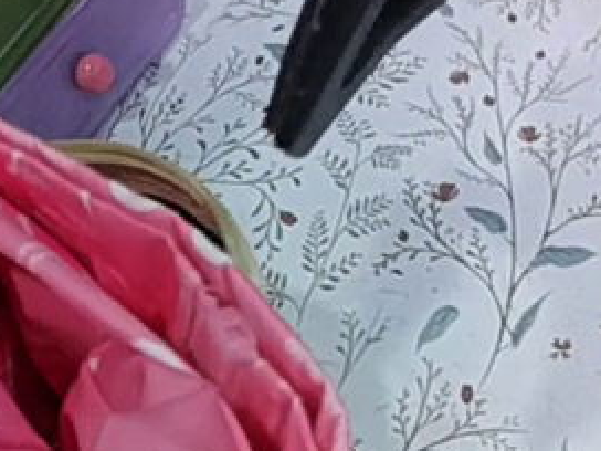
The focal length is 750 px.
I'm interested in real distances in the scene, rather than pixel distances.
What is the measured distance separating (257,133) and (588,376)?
224 millimetres

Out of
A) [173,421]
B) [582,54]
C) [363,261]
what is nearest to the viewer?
[173,421]

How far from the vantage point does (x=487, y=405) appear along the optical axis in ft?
0.974

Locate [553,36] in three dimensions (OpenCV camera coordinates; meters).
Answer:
(0.147, -0.111, 0.414)

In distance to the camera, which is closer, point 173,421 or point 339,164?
point 173,421

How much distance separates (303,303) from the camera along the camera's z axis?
1.144ft

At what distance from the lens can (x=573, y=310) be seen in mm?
312

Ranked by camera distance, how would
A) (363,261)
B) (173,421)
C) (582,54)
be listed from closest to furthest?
(173,421), (363,261), (582,54)

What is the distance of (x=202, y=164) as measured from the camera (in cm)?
42.1

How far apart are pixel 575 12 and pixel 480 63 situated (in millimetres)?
73

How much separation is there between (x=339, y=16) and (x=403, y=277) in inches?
9.29

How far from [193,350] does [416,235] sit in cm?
26.7

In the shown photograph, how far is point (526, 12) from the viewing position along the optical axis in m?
0.432

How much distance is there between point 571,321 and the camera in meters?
0.309

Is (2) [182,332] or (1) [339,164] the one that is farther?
(1) [339,164]

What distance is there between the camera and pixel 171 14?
489 millimetres

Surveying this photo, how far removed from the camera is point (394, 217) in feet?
1.198

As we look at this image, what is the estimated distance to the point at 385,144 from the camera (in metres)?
0.395

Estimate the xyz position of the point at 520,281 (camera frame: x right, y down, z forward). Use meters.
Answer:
(0.098, 0.023, 0.327)

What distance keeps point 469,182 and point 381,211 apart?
46mm

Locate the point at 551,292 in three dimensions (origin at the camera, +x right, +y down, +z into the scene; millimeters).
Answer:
(111, 27, 320)

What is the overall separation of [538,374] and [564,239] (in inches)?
2.71

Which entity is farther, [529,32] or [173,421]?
[529,32]
